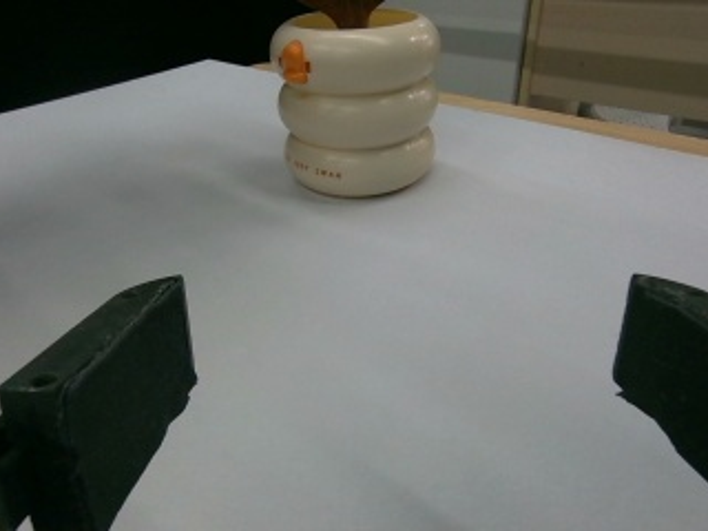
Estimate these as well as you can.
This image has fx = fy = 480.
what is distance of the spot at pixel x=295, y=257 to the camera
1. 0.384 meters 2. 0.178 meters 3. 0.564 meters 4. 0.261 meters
4.

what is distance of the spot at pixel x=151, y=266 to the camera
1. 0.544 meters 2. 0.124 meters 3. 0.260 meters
3.

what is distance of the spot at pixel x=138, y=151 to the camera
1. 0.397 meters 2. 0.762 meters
1.

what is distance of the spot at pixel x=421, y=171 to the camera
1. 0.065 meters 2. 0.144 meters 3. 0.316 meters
3.

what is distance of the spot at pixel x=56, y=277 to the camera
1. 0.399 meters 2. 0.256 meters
2.

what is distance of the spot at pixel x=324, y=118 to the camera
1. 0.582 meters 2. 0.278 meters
2.

